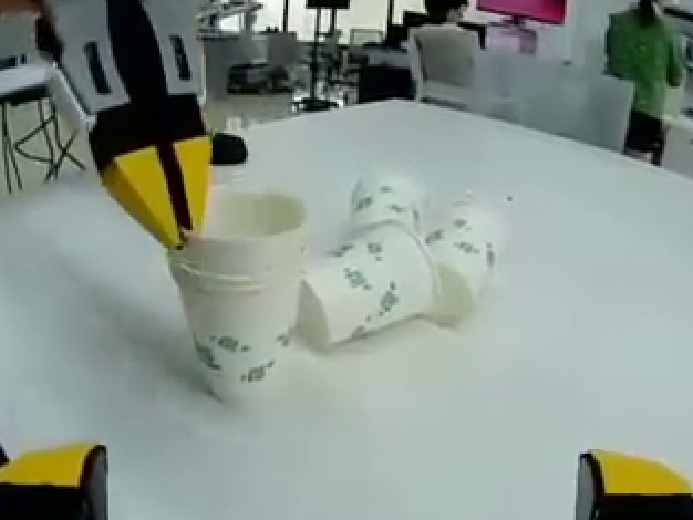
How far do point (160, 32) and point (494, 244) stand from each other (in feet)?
0.947

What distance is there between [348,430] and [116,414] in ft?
0.443

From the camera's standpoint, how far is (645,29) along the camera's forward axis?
5.776 feet

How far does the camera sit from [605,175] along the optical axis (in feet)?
2.637

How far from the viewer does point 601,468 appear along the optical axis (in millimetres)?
95

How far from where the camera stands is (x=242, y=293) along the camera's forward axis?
217 mm

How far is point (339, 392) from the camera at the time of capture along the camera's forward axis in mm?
279

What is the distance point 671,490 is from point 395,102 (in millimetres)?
1280

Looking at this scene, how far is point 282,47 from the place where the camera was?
487.1 centimetres

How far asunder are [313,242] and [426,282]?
0.541 ft

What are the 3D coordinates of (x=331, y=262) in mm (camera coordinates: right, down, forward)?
(-10, 2, 299)

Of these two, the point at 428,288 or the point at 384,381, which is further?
the point at 428,288

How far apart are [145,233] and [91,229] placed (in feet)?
0.209

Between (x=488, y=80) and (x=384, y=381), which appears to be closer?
(x=384, y=381)

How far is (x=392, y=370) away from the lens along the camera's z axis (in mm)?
300

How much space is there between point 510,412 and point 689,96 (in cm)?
484.4

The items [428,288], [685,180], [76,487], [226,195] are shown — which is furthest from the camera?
[685,180]

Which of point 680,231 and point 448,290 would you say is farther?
point 680,231

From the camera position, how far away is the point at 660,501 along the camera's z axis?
0.072m

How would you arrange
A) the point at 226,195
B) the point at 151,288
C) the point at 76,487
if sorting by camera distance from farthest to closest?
the point at 151,288 → the point at 226,195 → the point at 76,487

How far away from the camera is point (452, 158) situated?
0.778m

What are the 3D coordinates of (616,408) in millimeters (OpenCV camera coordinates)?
(183, 104, 269)

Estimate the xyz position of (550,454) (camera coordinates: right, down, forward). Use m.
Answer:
(0.118, 0.115, 0.237)
